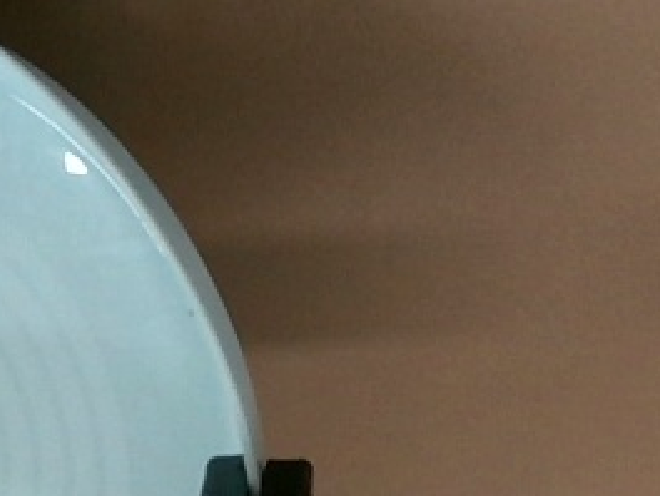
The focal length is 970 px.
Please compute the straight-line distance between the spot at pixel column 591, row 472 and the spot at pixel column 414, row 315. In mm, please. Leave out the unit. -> 68
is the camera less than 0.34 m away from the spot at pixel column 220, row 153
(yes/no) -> yes
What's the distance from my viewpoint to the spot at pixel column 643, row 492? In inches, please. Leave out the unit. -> 10.5
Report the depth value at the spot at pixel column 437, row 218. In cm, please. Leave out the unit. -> 23.5
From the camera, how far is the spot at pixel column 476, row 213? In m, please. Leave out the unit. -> 0.234
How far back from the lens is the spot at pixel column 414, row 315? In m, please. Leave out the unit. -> 0.246
